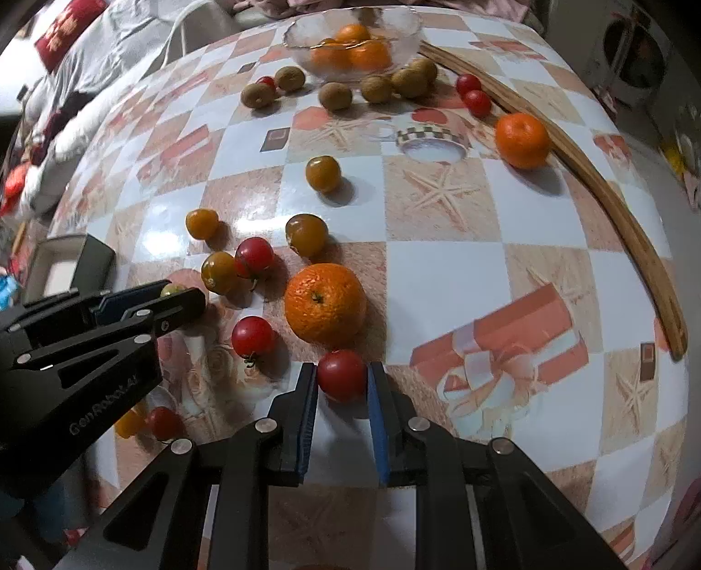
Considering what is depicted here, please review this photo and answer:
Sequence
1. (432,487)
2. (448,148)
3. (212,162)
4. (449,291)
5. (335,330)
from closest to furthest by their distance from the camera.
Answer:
(432,487)
(335,330)
(449,291)
(448,148)
(212,162)

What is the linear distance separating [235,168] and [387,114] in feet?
0.394

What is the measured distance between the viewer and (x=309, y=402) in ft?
0.286

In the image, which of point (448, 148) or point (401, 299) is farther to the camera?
point (448, 148)

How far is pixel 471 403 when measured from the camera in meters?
0.117

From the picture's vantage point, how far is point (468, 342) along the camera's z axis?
126 mm

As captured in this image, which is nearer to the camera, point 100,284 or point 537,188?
point 537,188

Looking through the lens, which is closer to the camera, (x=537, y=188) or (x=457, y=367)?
(x=457, y=367)

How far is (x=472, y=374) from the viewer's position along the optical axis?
12.1 cm

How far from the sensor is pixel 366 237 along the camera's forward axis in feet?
0.495

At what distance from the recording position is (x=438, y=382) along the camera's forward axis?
0.402 feet

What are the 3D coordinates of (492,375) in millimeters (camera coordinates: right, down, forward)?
(70, 43, 119)

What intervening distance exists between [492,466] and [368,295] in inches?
3.92

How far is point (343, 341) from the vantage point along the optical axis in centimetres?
12.1

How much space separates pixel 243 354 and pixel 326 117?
0.581 feet

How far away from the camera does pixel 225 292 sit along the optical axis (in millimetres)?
145

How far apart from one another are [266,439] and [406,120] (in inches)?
8.10

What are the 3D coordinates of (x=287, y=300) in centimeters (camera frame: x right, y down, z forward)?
(-2.7, 0.6, 12.0)

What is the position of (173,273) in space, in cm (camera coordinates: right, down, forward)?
(-12.0, -0.9, 16.5)

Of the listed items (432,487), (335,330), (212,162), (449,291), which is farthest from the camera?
(212,162)

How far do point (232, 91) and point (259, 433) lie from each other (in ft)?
1.033

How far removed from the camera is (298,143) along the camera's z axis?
0.182m

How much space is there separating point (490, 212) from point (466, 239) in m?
0.026
